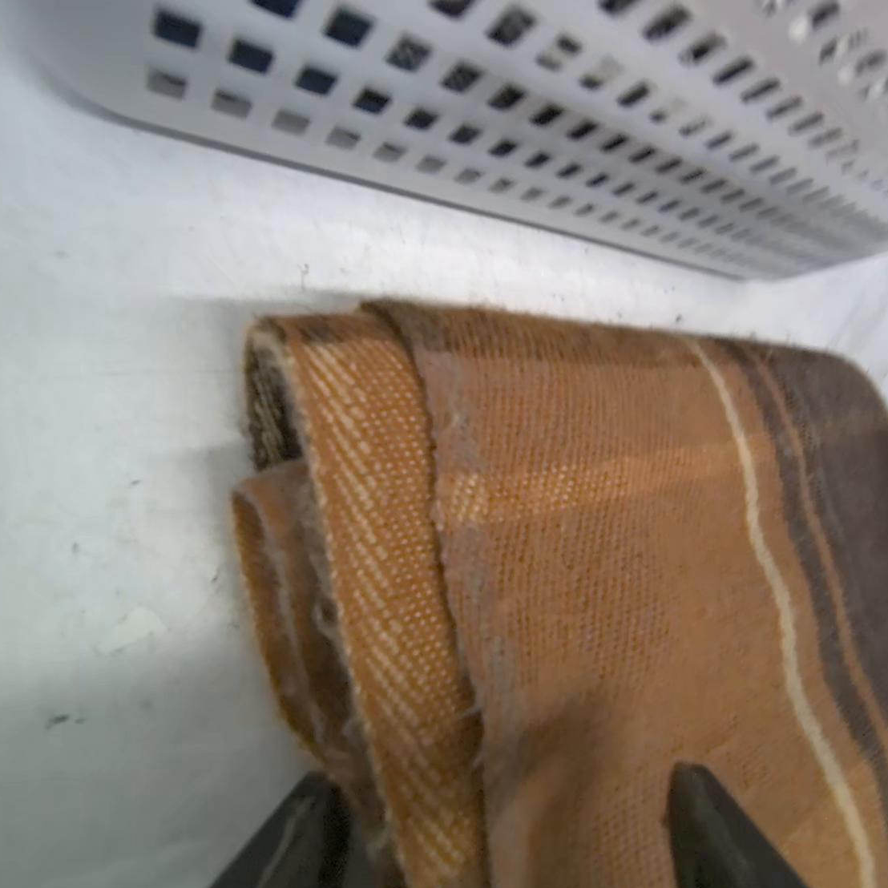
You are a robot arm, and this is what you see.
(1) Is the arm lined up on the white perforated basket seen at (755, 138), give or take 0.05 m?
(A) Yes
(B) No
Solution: (B)
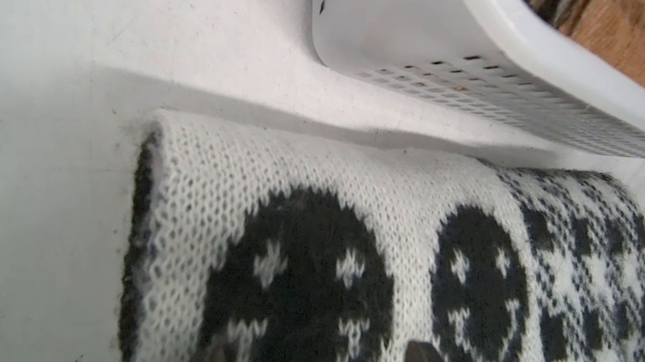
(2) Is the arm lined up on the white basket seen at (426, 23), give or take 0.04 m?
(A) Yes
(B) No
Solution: (B)
